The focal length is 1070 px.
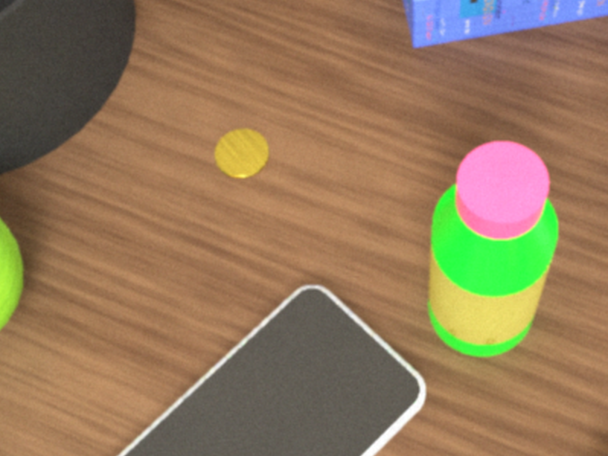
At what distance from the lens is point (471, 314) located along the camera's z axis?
0.402 metres

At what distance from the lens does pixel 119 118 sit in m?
0.509

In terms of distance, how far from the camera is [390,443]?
1.414 feet

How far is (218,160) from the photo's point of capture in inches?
19.36

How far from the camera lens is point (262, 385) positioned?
0.438m

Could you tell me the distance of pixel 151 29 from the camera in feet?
1.734

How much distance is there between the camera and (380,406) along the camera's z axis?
1.409 feet

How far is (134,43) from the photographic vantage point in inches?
20.71
